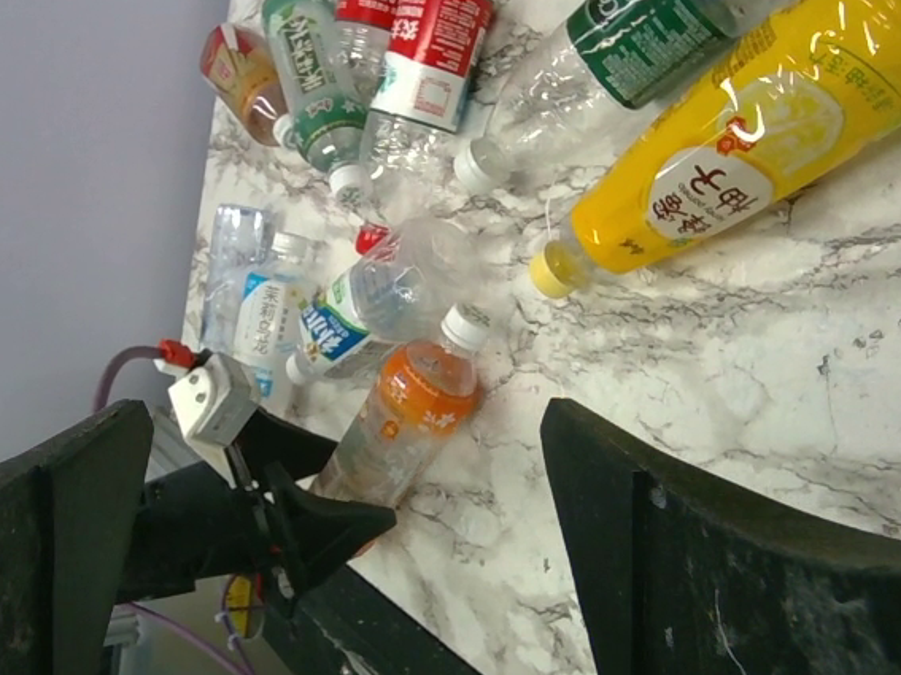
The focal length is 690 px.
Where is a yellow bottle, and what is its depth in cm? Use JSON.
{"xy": [885, 37], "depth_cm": 23.9}
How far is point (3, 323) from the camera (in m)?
0.786
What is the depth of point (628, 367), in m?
0.384
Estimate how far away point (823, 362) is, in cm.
30.8
